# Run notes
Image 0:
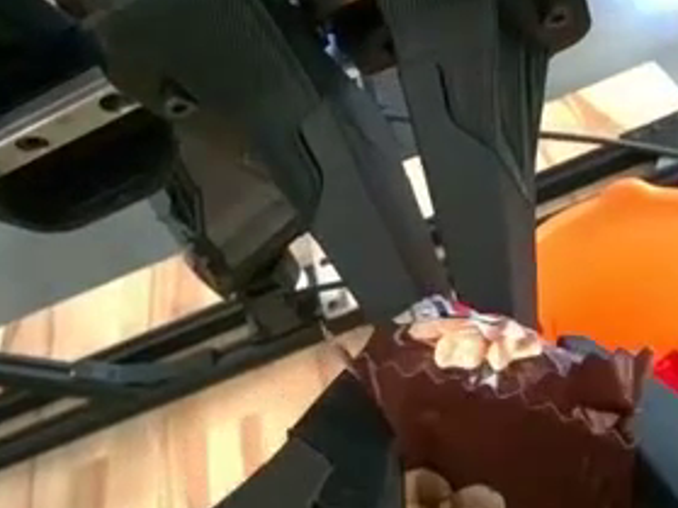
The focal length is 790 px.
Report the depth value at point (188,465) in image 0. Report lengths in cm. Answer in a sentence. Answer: The camera is 63.7 cm from point (188,465) in image 0.
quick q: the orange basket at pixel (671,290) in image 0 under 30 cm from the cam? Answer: no
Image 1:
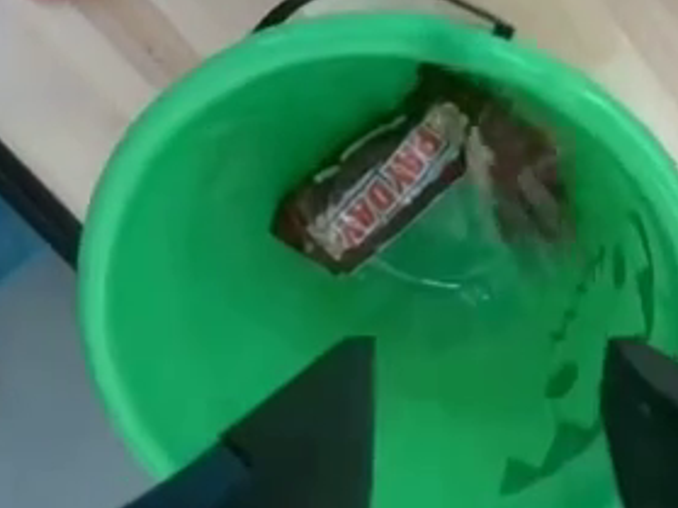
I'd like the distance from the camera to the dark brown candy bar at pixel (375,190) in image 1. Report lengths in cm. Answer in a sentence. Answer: Its depth is about 28.1 cm.
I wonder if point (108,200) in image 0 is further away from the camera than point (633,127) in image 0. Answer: no
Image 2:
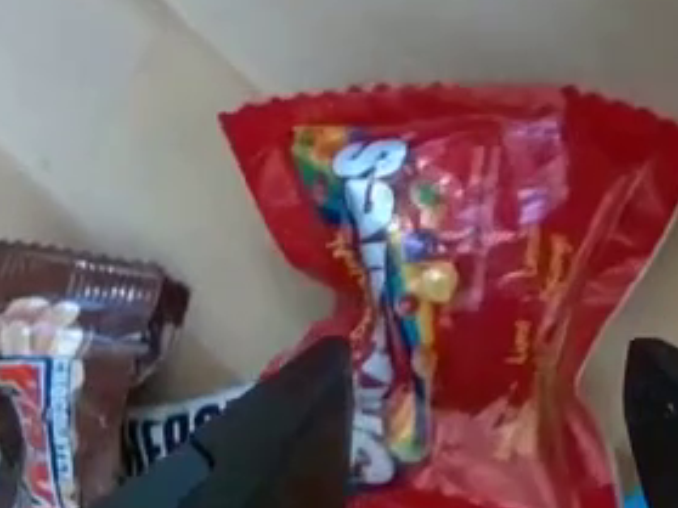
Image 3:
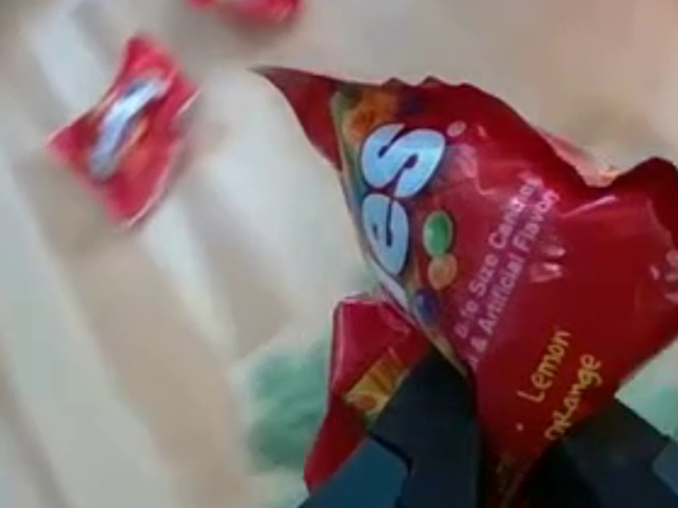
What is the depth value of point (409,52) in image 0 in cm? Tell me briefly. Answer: 11.6 cm, roughly.
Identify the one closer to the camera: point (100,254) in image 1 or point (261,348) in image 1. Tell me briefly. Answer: Point (100,254) in image 1, it seems.
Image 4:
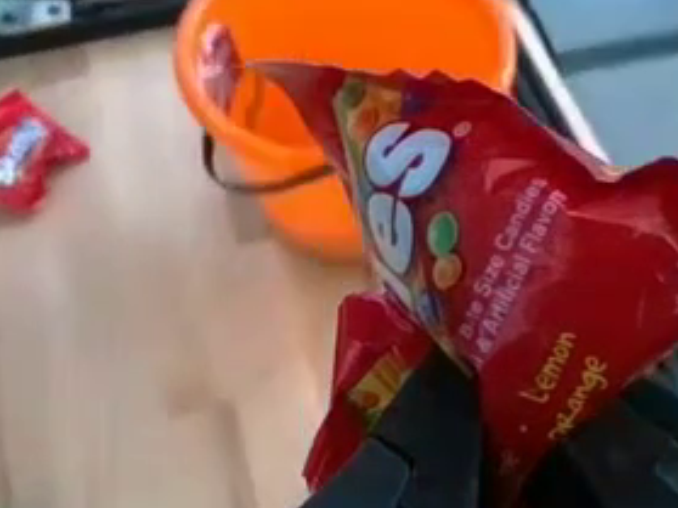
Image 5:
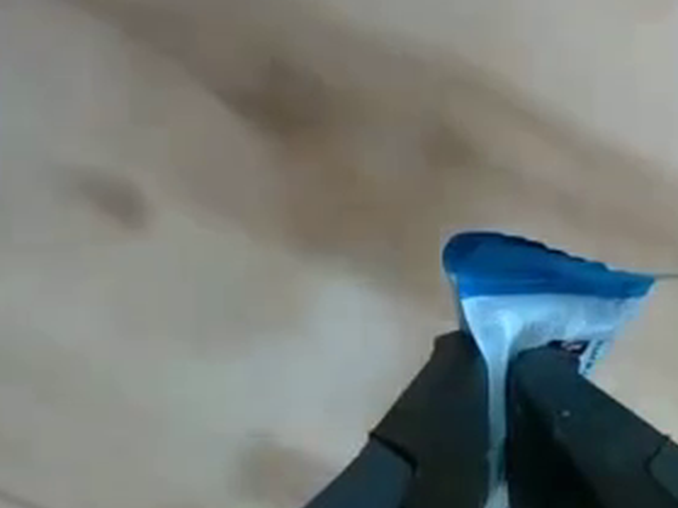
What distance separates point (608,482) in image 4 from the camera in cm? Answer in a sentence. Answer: I'd say 6.6 cm.
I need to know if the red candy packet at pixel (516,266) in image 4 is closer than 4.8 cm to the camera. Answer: no
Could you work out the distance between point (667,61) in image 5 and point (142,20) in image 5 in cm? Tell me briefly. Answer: 12.5 cm
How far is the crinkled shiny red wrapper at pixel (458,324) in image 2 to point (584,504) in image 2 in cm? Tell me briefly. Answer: 3.2 cm or so.
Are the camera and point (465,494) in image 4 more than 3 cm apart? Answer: yes
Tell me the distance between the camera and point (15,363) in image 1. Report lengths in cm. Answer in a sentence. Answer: The camera is 150.2 cm from point (15,363) in image 1.
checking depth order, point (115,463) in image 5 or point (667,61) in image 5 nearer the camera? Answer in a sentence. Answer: Point (667,61) in image 5 is closer to the camera.
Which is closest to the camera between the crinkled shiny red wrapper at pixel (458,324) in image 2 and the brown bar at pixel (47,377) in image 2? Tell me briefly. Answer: The crinkled shiny red wrapper, it seems.
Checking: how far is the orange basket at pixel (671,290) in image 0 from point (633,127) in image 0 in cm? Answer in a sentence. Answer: It's about 26.8 cm.
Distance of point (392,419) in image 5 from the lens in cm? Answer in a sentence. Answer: I'd estimate 7.9 cm.
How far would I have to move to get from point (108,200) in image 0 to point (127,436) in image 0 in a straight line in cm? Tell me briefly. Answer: Around 54.0 cm, point to point.
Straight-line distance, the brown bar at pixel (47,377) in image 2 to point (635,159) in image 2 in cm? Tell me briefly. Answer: About 10.4 cm apart.
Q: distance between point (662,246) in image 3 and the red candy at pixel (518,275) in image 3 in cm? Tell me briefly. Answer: About 1.5 cm apart.
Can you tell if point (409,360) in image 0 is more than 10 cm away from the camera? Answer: no
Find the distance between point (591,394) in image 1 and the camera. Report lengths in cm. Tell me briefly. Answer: Close to 24.7 cm.
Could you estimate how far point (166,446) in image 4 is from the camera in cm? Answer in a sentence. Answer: It's roughly 42.9 cm from the lens.
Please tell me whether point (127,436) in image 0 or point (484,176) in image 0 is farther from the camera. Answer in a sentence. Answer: Point (127,436) in image 0 is the more distant one.
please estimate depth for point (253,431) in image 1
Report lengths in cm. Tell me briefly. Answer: Approximately 7.8 cm.
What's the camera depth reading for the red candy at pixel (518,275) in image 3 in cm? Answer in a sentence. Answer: That's 8.4 cm.
